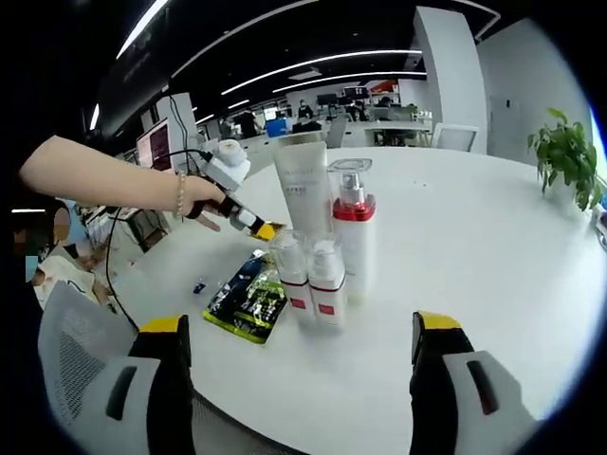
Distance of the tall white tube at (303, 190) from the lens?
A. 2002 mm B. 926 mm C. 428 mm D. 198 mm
D.
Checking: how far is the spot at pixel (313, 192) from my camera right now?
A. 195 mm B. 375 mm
A.
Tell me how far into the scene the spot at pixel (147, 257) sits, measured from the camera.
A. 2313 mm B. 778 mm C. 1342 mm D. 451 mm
D.
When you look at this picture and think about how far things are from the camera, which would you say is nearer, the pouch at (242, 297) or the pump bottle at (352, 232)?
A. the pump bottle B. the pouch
A.
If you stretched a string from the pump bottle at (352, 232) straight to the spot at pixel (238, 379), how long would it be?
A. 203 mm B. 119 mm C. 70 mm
A.
